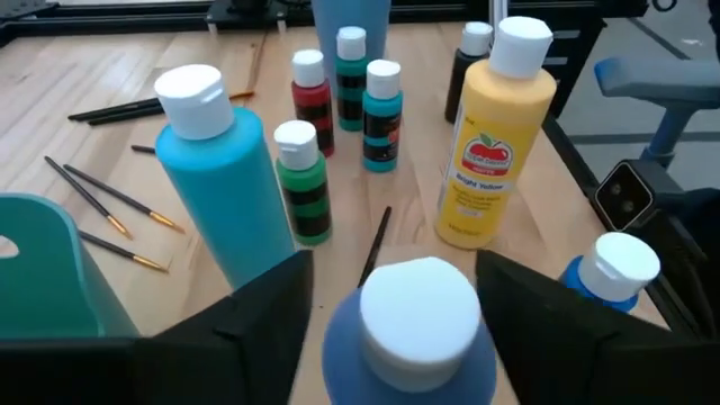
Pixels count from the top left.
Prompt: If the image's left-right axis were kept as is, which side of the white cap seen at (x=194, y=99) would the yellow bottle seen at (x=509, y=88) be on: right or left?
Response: Right

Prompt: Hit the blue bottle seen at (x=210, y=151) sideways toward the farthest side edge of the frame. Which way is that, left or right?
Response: Right

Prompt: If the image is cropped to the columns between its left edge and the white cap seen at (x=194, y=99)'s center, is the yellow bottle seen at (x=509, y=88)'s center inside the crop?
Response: No

